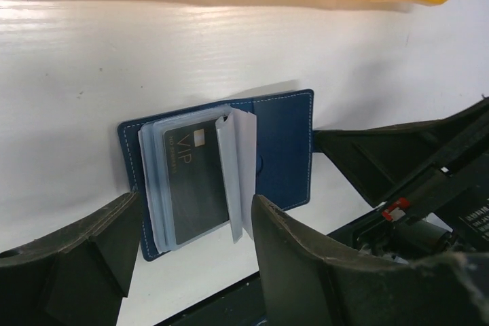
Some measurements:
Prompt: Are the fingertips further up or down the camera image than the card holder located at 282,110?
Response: down

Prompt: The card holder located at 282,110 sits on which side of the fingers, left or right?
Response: right

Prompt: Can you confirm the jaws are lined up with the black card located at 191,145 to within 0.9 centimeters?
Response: no

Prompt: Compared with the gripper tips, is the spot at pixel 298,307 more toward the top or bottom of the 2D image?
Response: bottom

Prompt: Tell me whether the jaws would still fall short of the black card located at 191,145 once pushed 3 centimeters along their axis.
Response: yes

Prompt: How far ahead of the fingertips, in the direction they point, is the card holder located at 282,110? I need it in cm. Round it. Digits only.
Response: 10

